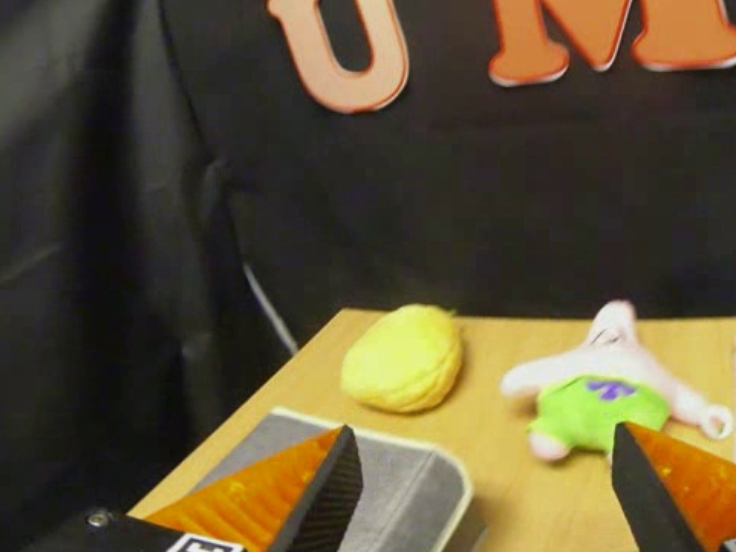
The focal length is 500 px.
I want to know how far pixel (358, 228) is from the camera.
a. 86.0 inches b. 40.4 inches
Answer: b
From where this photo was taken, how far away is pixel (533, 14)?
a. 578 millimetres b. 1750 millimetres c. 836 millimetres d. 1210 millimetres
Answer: a
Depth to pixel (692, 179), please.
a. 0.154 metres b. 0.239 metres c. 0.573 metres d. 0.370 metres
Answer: c
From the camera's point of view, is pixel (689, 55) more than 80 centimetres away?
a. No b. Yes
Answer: a
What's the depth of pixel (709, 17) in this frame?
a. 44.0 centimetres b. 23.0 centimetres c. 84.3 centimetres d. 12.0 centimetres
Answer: a
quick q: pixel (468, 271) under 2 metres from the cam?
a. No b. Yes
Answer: b
